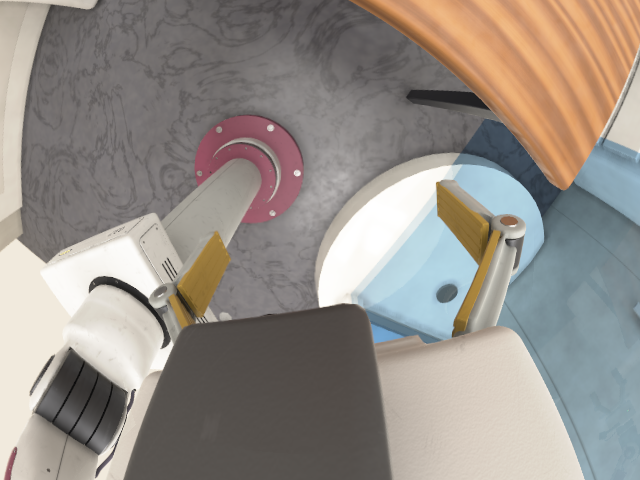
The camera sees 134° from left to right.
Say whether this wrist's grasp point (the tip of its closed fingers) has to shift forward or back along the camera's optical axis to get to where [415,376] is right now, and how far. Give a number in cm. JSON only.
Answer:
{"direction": "back", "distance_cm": 12.8}

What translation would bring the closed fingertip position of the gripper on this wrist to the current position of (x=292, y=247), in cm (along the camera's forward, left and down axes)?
(115.7, 13.9, 4.8)

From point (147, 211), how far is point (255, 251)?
0.623 m

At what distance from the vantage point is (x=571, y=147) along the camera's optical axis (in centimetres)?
27.2

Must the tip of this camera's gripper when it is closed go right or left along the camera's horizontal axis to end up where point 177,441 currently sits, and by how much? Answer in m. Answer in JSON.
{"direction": "left", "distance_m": 0.020}

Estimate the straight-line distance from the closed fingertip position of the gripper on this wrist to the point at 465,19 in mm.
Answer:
291

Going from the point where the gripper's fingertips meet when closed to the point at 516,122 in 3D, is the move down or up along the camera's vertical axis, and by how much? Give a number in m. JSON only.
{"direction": "up", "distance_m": 0.142}

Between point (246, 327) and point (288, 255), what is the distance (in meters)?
1.326

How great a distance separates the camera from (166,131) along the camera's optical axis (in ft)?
3.356

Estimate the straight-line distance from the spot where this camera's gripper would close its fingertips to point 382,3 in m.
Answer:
0.252

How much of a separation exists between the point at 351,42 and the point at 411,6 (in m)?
0.828

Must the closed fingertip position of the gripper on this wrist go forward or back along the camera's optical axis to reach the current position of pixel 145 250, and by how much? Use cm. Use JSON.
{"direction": "forward", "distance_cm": 13.8}

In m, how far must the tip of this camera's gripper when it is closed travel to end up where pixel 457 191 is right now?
0.082

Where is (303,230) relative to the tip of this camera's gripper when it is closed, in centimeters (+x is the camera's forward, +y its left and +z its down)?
(110.9, 8.2, -3.3)

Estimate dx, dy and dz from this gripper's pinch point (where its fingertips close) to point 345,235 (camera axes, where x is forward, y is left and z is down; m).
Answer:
(0.967, -0.103, -0.007)

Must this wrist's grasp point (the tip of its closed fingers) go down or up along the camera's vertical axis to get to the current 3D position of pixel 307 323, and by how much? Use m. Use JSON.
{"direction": "down", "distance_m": 0.023}

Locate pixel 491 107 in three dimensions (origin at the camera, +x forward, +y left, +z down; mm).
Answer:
(286, -230, -178)

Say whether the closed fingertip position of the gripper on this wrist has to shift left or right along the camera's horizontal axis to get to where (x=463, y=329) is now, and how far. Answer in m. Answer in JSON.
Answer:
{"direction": "right", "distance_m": 0.039}

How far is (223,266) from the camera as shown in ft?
0.567

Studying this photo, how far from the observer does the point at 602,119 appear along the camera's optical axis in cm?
23.9
